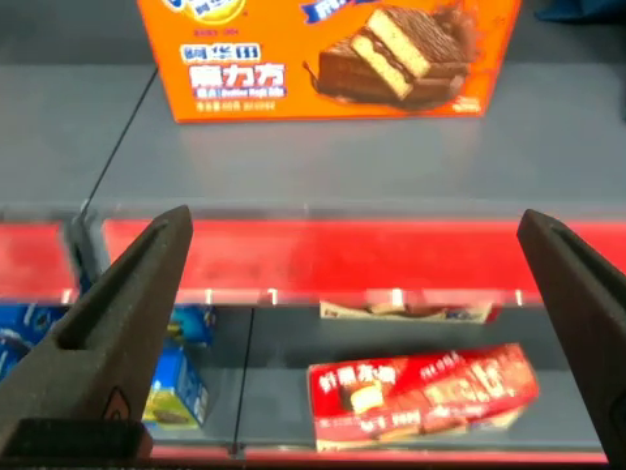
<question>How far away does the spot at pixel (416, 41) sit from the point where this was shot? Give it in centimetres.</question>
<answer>20.9 cm</answer>
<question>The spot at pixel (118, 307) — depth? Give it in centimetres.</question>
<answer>8.5 cm</answer>
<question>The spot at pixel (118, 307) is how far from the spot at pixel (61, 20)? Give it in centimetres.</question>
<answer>33.2 cm</answer>
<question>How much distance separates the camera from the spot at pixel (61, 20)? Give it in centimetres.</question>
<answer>32.4 cm</answer>
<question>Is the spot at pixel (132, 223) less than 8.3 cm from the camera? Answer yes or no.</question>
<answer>no</answer>
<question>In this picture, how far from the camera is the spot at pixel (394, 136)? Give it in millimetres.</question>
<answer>230 mm</answer>
